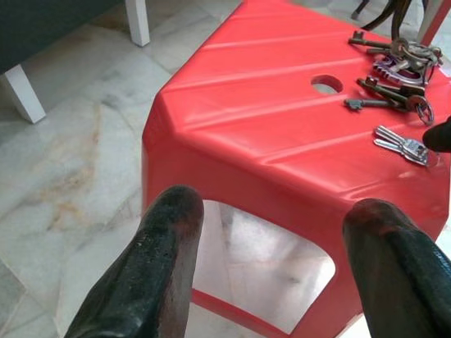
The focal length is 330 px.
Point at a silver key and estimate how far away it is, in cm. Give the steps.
Position in the image: (410, 148)
Opposite edges: (376, 135), (427, 156)
Size in the image = √((427 - 376)² + (156 - 135)²) = 55 px
True size ≈ 4.6 cm
Depth = focal length · true size / size in the image = 330 · 4.6 / 55 = 27.6 cm
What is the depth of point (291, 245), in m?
0.70
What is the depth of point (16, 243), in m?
0.63
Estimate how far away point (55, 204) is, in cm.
68.6
